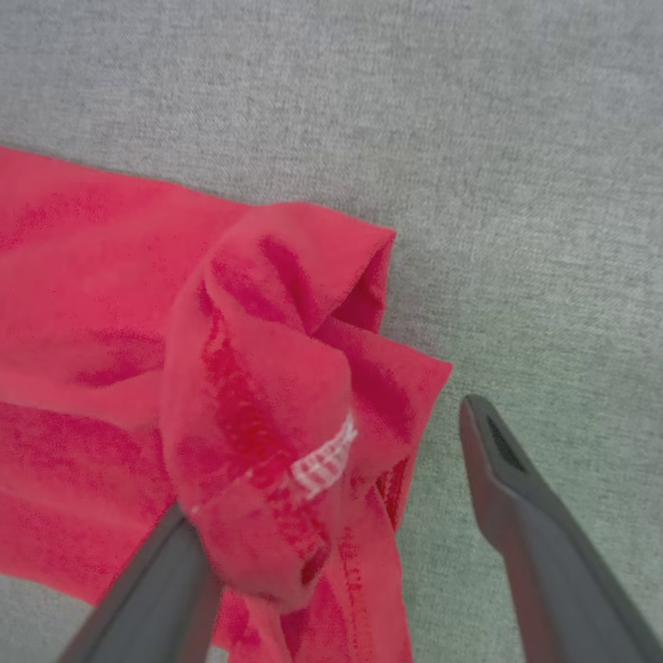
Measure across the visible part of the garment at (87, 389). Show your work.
Physical size ~ 13.4 cm
Opposite edges: (47, 584), (132, 177)
Apparent size = sqrt((132 - 47)**2 + (584 - 177)**2) = 416 px
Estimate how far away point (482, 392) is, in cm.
12.8
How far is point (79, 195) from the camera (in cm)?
13.3
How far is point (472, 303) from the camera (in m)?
0.128
